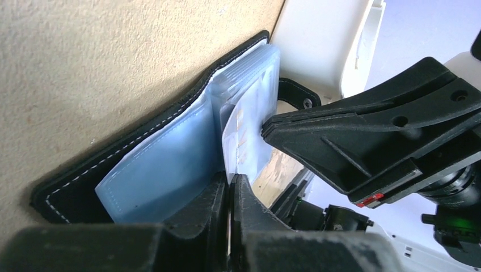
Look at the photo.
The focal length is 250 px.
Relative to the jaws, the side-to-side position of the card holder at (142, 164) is 0.033 m left.
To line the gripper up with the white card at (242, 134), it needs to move 0.007 m right.
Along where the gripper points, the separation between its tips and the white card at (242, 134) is 0.019 m.
